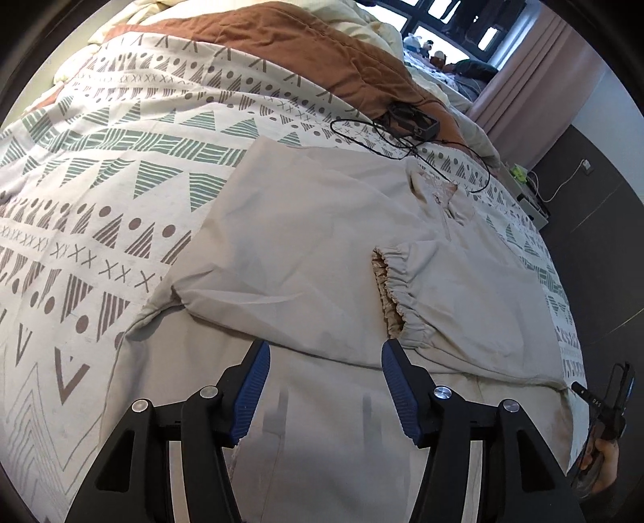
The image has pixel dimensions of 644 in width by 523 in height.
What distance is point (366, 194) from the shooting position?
325 mm

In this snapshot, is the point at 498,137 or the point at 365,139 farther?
the point at 498,137

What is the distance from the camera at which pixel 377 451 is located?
15.9cm

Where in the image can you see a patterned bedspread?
(101, 169)

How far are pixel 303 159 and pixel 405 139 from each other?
34.5 centimetres

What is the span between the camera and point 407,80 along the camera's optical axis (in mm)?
471

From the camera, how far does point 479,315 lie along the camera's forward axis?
0.920 ft

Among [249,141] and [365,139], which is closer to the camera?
[249,141]

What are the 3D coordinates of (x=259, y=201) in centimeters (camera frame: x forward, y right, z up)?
(25.3, -7.0, 8.5)

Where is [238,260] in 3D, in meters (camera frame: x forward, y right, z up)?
(0.199, -0.072, 0.017)

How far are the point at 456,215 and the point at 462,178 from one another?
0.677ft

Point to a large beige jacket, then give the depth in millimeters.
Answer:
(306, 241), 248 millimeters

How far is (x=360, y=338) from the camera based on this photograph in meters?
0.211

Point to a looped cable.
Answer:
(360, 121)

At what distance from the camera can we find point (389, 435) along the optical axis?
0.170 m

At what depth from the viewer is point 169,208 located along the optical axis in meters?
0.222

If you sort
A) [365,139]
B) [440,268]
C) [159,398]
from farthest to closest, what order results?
[365,139], [440,268], [159,398]

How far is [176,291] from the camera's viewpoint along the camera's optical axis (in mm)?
157

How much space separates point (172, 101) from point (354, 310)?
0.472 metres

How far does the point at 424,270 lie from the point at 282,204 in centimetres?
18.7
